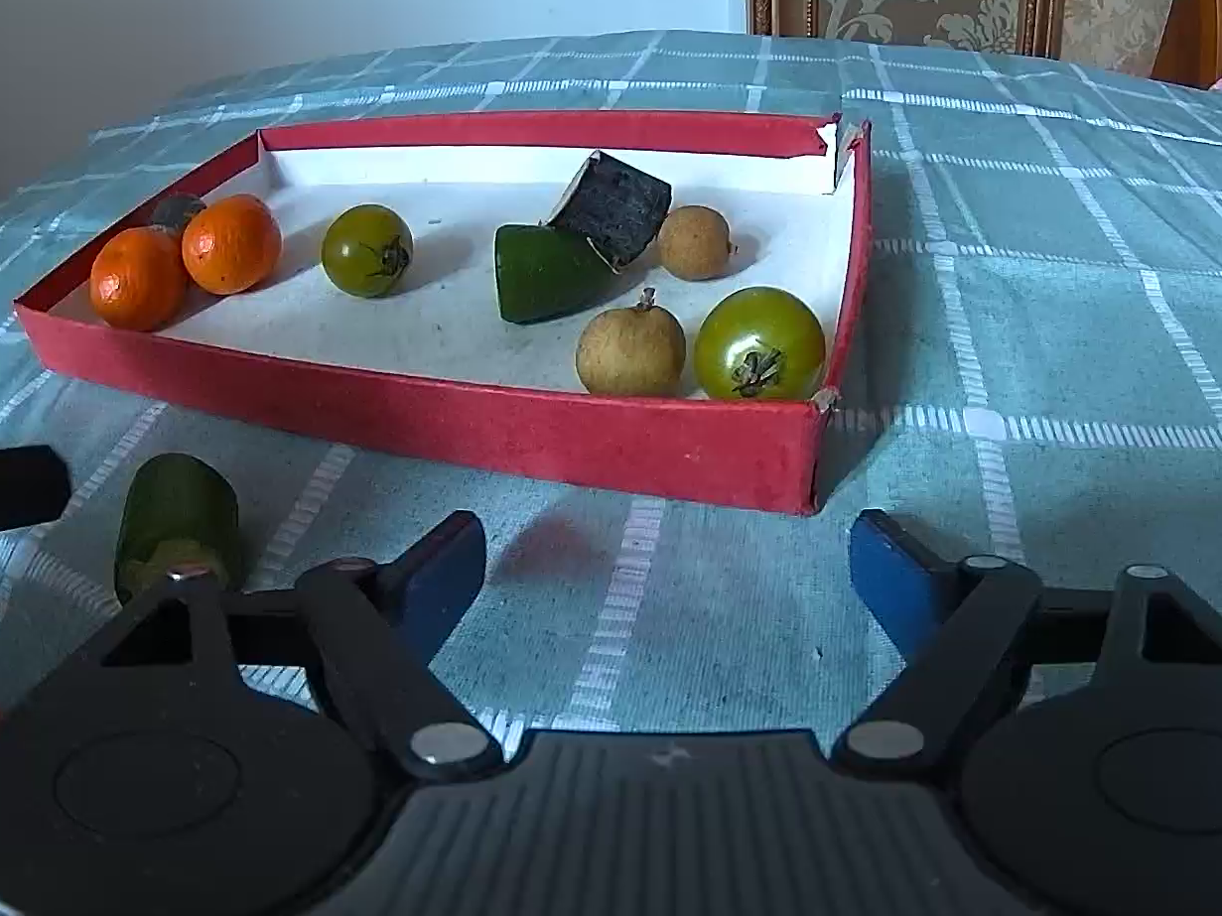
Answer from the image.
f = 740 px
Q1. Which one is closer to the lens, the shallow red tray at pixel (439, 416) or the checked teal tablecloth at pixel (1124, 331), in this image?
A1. the shallow red tray

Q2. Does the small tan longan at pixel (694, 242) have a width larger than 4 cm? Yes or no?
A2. no

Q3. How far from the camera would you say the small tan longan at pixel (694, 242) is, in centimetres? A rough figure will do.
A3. 25 cm

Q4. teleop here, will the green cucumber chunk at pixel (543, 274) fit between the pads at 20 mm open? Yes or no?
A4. no

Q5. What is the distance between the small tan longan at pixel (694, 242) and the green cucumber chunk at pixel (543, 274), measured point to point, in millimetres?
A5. 52 mm

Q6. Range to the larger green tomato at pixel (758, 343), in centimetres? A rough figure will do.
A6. 18 cm

